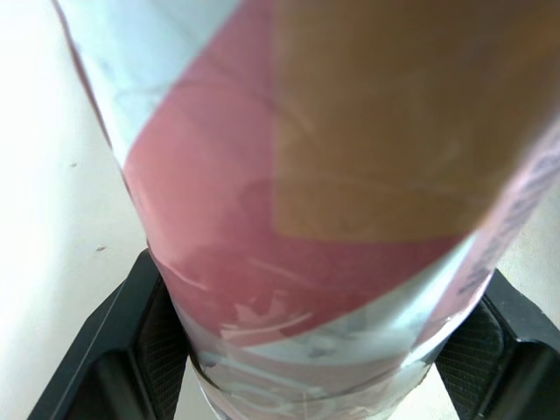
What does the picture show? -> A close-up of a shiny, rounded package in red, brown and white, between two black gripper fingers over a pale surface.
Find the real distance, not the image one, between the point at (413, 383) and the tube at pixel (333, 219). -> Approximately 4.8 cm.
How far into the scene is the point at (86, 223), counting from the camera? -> Approximately 13.8 cm.
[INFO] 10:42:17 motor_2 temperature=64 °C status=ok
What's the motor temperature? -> The log gives motor_2's temperature as 64 °C.
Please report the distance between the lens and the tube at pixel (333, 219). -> Approximately 4.8 cm.
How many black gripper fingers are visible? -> Two.
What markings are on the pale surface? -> It has a few small dark specks on the left.
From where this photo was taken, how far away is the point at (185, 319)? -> Approximately 6.5 cm.
